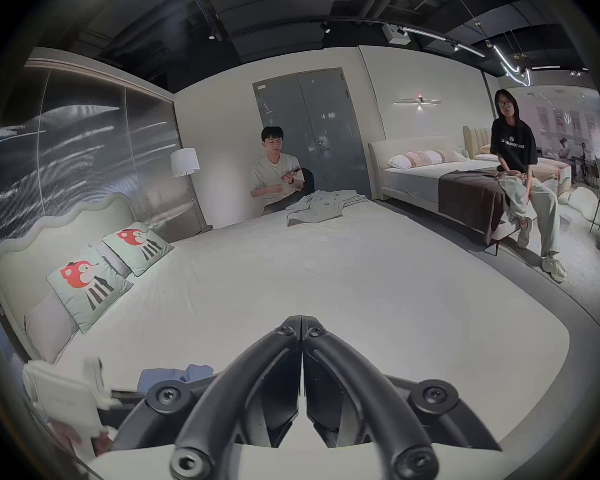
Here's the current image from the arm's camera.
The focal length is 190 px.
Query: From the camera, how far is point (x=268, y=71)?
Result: 85.2 in
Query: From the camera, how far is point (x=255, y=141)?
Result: 101.7 in
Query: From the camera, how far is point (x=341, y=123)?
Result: 100.2 in
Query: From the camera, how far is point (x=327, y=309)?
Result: 15.0 in
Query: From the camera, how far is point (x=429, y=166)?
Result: 82.4 in
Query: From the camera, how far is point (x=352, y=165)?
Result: 110.2 in
